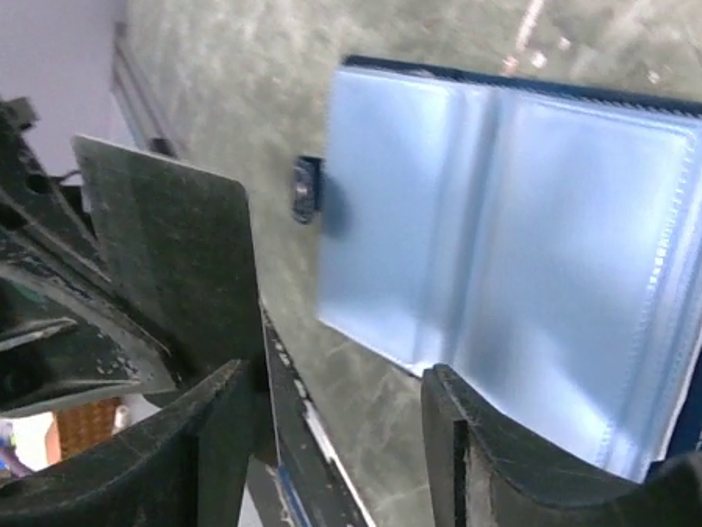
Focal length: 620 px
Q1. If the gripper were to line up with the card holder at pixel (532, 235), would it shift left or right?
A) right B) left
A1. A) right

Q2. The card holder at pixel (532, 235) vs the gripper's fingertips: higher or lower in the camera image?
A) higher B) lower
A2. A) higher

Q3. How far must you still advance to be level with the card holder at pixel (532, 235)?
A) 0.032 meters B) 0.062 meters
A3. A) 0.032 meters

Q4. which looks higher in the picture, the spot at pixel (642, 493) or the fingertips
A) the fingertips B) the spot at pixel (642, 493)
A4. A) the fingertips

